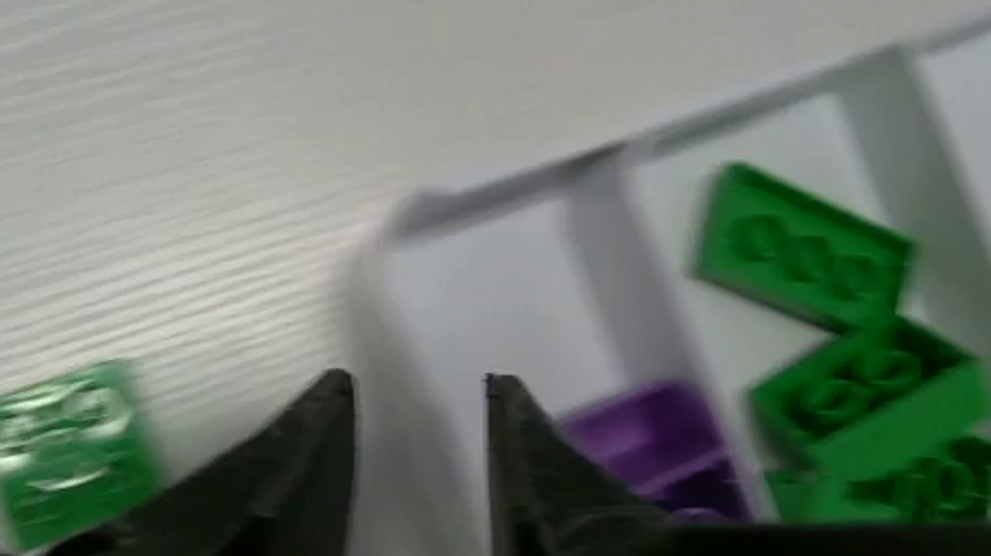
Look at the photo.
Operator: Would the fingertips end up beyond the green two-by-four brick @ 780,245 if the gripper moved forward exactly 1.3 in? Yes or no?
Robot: no
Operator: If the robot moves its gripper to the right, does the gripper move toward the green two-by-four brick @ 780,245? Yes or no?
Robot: yes
